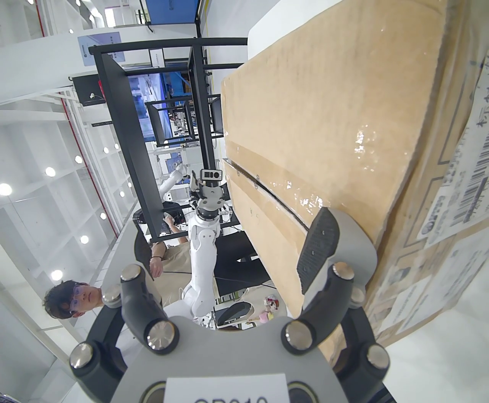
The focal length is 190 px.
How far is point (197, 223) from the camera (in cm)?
55.5
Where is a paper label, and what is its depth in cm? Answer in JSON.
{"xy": [405, 302], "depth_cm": 11.1}
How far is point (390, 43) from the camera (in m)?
0.056
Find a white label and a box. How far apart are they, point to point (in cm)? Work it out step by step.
White label: pixel (255, 388), depth ≈ 4.7 cm
Box: pixel (350, 115), depth ≈ 7.9 cm
Offset across the image ≈ 9.8 cm
Depth offset = 7.9 - 4.7 = 3.2 cm
Straight-line distance = √(offset across the image² + depth offset²) = √(9.8² + 3.2²) = 10.3 cm
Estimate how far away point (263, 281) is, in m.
1.043
